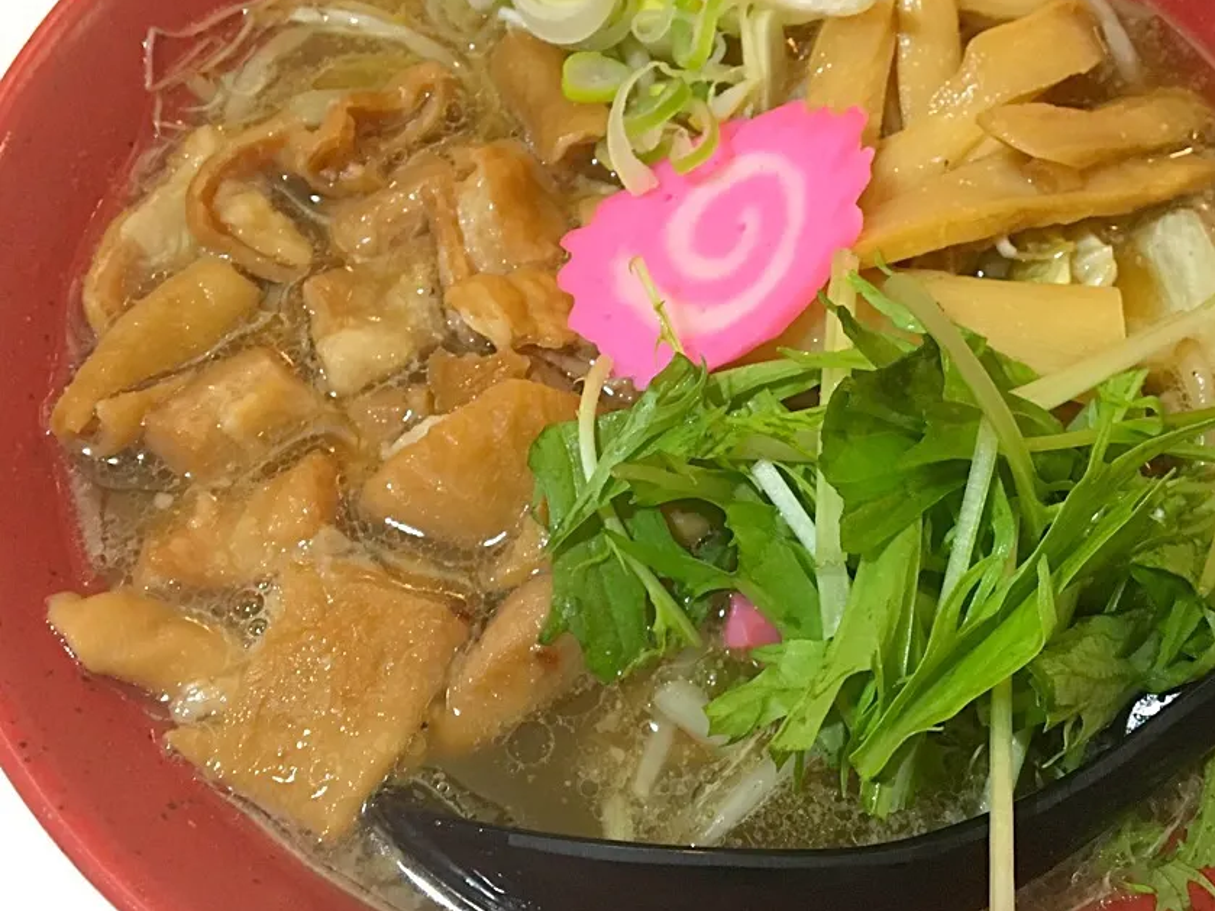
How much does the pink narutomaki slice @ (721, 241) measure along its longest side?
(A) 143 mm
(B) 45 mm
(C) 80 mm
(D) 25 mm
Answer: B
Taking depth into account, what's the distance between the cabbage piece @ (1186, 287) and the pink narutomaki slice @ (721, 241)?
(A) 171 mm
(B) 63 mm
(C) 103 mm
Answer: B
